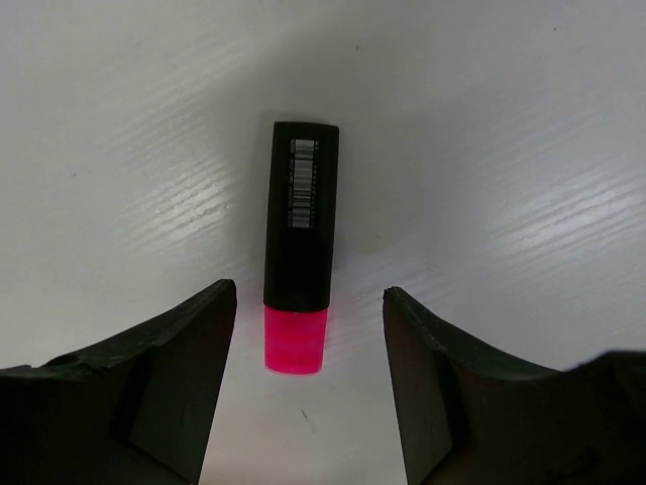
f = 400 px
Input: Along the gripper's pointing direction, would the purple-black highlighter near (301, 207) lie beyond a 13 mm advance? Return JSON.
Output: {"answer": true}
Input: aim check on the purple-black highlighter near (301, 207), tolerance 40 mm
Return JSON.
Output: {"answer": true}
